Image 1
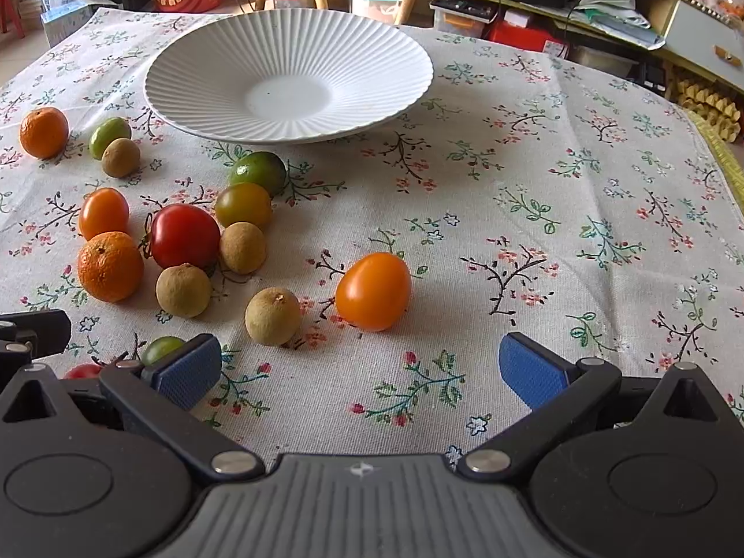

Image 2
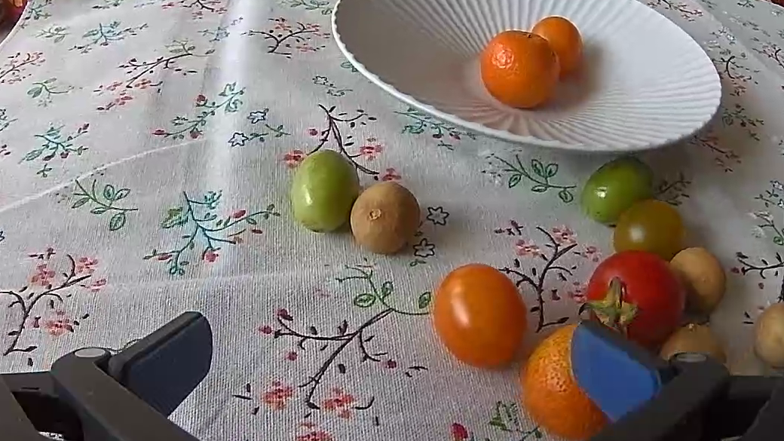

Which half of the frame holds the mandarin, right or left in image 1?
left
